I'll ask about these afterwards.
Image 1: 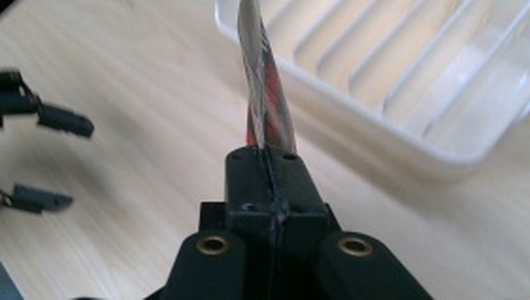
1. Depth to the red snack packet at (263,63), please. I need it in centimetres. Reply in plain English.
The depth is 12.1 centimeters.
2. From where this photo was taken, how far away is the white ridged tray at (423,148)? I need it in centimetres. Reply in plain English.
25.6 centimeters.
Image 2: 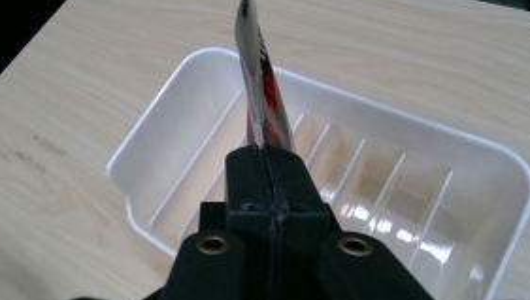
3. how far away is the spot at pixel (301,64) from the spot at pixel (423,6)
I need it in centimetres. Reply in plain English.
Close to 12.6 centimeters.
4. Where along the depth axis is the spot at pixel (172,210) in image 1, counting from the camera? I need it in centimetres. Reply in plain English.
About 32.1 centimeters.
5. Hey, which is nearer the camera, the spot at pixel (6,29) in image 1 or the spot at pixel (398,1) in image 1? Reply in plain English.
The spot at pixel (398,1) in image 1 is nearer.
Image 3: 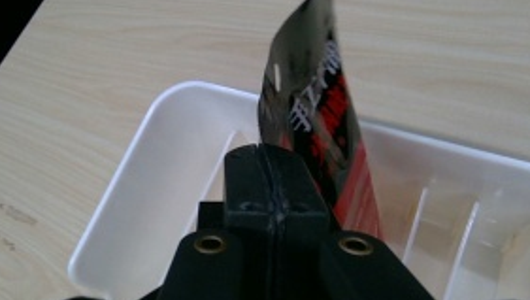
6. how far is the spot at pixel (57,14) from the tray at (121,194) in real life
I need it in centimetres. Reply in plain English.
Somewhere around 31.2 centimeters.
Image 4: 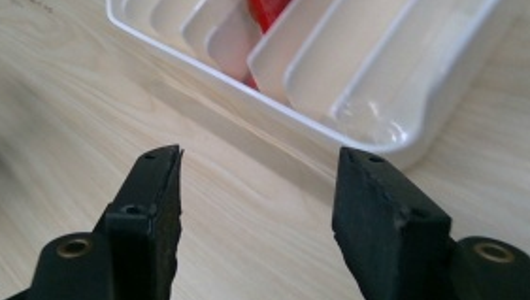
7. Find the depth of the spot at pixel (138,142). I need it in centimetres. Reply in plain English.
Maybe 28.2 centimeters.
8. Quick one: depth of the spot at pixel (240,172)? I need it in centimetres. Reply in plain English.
It's 24.8 centimeters away.
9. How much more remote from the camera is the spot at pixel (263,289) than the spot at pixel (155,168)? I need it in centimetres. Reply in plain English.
13.1 centimeters, approximately.
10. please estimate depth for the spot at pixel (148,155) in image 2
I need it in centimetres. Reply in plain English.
Around 29.9 centimeters.
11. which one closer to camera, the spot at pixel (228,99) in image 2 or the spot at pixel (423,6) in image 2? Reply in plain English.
The spot at pixel (228,99) in image 2 is closest.
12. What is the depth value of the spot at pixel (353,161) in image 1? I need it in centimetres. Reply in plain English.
31.0 centimeters or so.
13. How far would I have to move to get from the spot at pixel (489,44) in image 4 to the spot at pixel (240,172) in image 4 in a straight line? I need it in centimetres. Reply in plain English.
My estimate is 14.2 centimeters.
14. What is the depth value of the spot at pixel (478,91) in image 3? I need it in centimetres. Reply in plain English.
About 28.1 centimeters from the camera.
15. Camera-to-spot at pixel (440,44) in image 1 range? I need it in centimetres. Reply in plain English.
Approximately 29.1 centimeters.
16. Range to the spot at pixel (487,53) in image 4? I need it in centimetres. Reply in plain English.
Around 21.5 centimeters.
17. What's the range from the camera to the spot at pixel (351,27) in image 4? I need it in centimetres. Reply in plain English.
21.9 centimeters or so.
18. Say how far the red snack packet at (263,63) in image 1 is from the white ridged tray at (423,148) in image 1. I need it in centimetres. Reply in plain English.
Best guess: 16.7 centimeters.
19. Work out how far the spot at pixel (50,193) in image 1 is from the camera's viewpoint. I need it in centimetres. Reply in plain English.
Its depth is about 26.1 centimeters.
